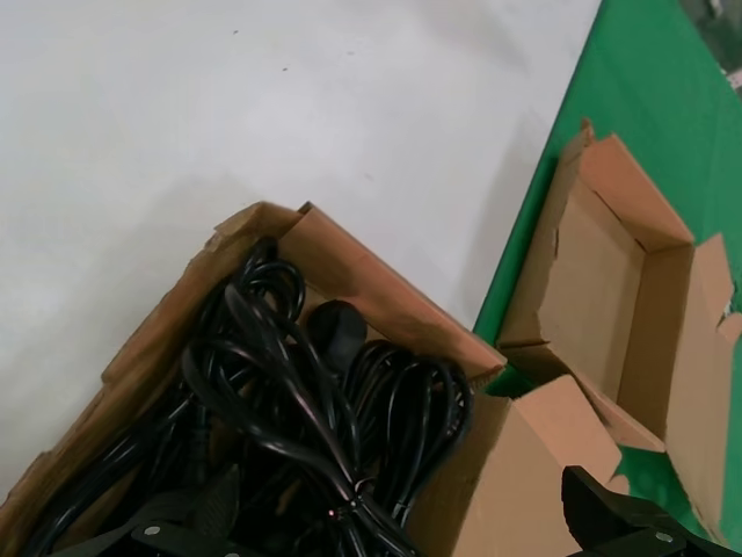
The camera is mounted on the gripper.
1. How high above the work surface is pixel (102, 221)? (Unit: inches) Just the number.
0
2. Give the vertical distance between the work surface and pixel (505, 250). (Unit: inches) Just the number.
0
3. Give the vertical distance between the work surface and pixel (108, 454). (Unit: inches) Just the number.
1
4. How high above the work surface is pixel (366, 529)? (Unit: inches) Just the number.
4
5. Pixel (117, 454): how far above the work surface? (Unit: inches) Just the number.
1
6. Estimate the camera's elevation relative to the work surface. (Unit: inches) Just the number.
11
